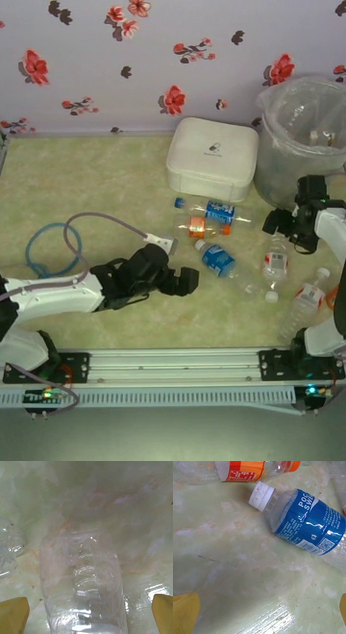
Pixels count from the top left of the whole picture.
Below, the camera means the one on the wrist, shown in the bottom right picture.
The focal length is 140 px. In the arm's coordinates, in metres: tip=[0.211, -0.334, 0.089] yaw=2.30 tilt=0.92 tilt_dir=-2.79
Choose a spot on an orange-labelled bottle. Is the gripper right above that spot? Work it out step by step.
Orange-labelled bottle: pixel (242, 469)
Spot straight below the gripper: (241, 592)
Offset right in the picture: about -0.020 m
Offset up in the picture: about 0.128 m
Picture right, in the arm's axes = (cos(yaw), sin(yaw)) = (cos(2.30), sin(2.30)) = (-0.666, 0.746)
Picture up, in the arm's axes = (-sin(yaw), cos(yaw)) = (-0.746, -0.666)
Move = offset right * picture right + offset up * picture up = -0.020 * (-0.666, 0.746) + 0.128 * (-0.746, -0.666) = (-0.082, -0.100) m
Goal = tip + move = (0.211, -0.334) + (-0.082, -0.100) = (0.129, -0.434) m
Length of the move = sqrt((-0.082)^2 + (-0.100)^2) = 0.129 m
Lined up (within 0.02 m)? 0.129 >= 0.02, so no
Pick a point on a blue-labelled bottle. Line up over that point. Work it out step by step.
Blue-labelled bottle: pixel (307, 520)
Spot straight below the gripper: (241, 592)
Offset right in the picture: about 0.052 m
Offset up in the picture: about 0.074 m
Picture right, in the arm's axes = (cos(yaw), sin(yaw)) = (cos(2.30), sin(2.30)) = (-0.666, 0.746)
Picture up, in the arm's axes = (-sin(yaw), cos(yaw)) = (-0.746, -0.666)
Move = offset right * picture right + offset up * picture up = 0.052 * (-0.666, 0.746) + 0.074 * (-0.746, -0.666) = (-0.090, -0.010) m
Goal = tip + move = (0.211, -0.334) + (-0.090, -0.010) = (0.121, -0.344) m
Length of the move = sqrt((-0.090)^2 + (-0.010)^2) = 0.091 m
Lined up before moving (within 0.02 m)? 0.091 >= 0.02, so no
